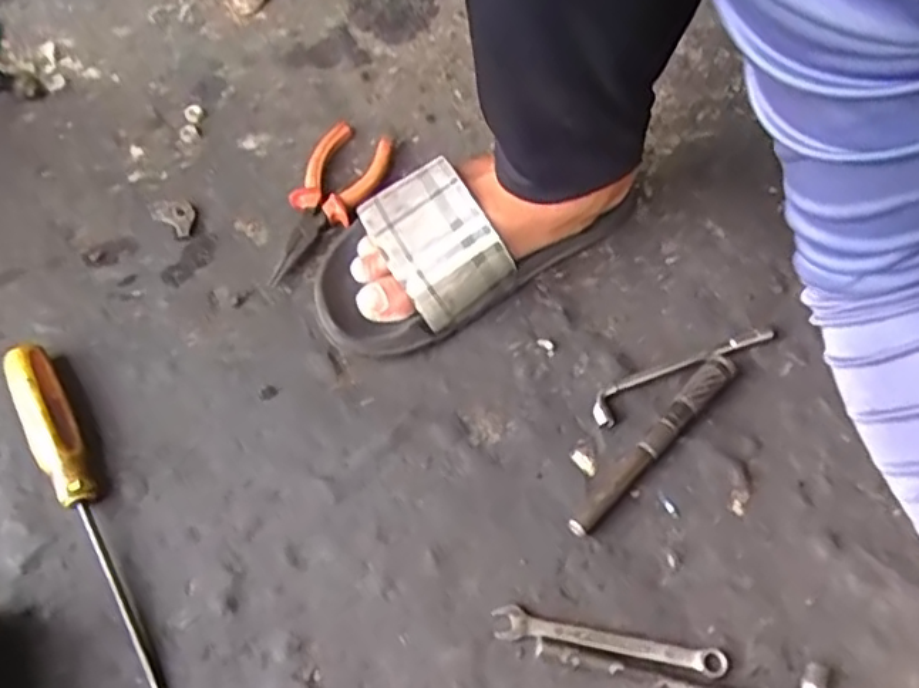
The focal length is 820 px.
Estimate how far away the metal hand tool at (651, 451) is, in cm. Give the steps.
Edges: (731, 359), (571, 531)
True span across the view ≈ 15.8 cm
Span in pixels = sqrt((731 - 571)^2 + (531 - 359)^2) = 235 px
Depth = focal length * true span / span in pixels = 820 * 15.8 / 235 = 55.1 cm
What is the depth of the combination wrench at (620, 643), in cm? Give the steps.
Edges: (490, 613), (727, 658)
True span across the view ≈ 14.4 cm
Span in pixels = sqrt((727 - 490)^2 + (658 - 613)^2) = 241 px
Depth = focal length * true span / span in pixels = 820 * 14.4 / 241 = 49.0 cm
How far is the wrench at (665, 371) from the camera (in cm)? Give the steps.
Edges: (596, 423), (772, 327)
True span across the view ≈ 14.3 cm
Span in pixels = sqrt((772 - 596)^2 + (423 - 327)^2) = 200 px
Depth = focal length * true span / span in pixels = 820 * 14.3 / 200 = 58.6 cm
